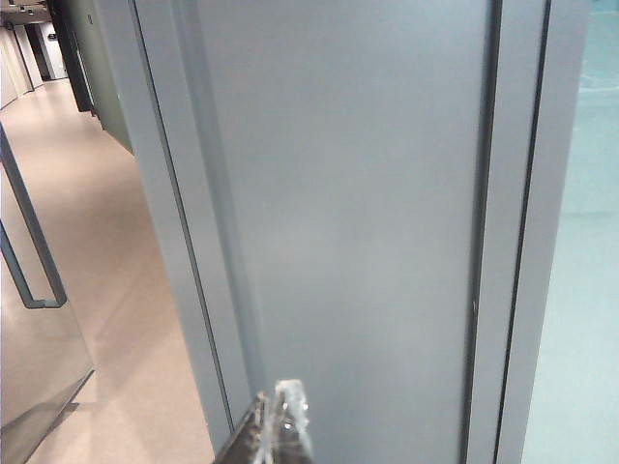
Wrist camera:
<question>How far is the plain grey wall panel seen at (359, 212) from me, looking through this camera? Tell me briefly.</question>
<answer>Somewhere near 0.339 m.</answer>
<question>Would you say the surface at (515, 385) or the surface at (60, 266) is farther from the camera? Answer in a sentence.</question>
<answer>The more distant is the surface at (60, 266).</answer>
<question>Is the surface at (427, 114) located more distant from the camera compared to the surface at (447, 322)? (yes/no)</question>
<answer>No</answer>
